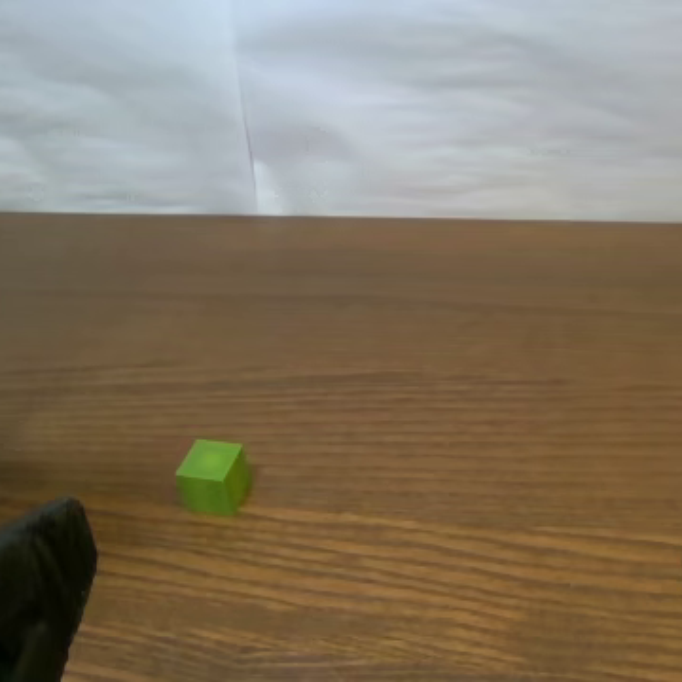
Tool tip moves 30cm along its heading. Still short of the small green cube afterwards?
A: No
B: Yes

A: No

how much left or right till im lined up with the small green cube
A: 9.1cm right
B: 9.1cm left

B: 9.1cm left

